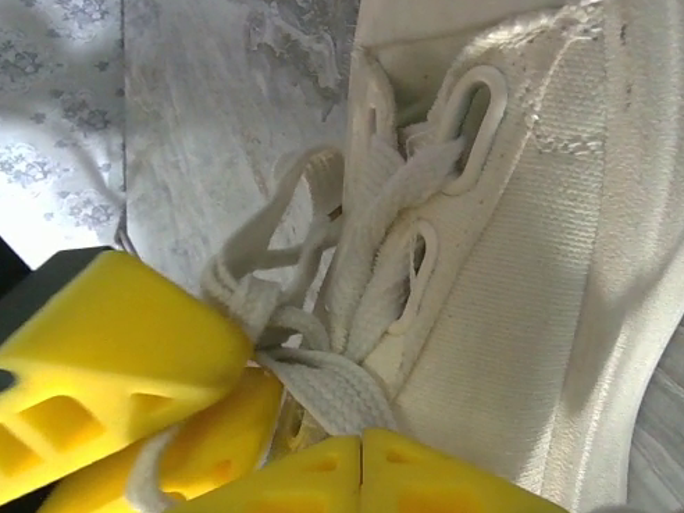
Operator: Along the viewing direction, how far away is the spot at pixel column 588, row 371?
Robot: It's roughly 10.3 cm from the lens.
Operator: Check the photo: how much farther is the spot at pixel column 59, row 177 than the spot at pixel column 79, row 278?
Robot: 52.1 cm, approximately.
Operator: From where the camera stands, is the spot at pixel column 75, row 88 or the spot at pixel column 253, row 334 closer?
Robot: Should be the spot at pixel column 253, row 334.
